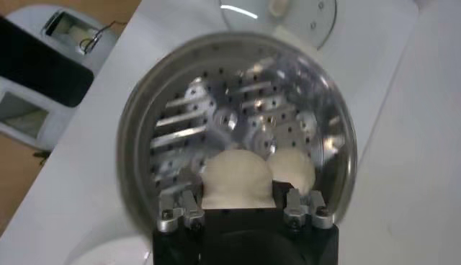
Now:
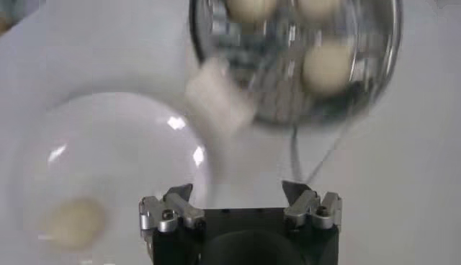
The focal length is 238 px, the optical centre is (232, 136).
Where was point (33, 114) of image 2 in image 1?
out of view
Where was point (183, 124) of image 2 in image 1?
hidden
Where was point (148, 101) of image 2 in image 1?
[137, 238]
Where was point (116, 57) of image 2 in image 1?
[101, 205]
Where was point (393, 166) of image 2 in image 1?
[424, 200]
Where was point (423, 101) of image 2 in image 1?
[436, 116]
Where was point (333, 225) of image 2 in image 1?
on the gripper
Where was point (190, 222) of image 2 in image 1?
on the gripper
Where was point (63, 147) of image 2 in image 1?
out of view
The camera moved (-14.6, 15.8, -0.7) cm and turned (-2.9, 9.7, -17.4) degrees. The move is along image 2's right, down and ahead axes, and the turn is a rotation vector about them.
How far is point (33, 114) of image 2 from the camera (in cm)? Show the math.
Same point in image 1: out of view, so can't triangulate
Estimated depth ≈ 38.0 cm
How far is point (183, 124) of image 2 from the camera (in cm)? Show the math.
Same point in image 1: hidden, so can't triangulate
Estimated depth ≈ 44.0 cm
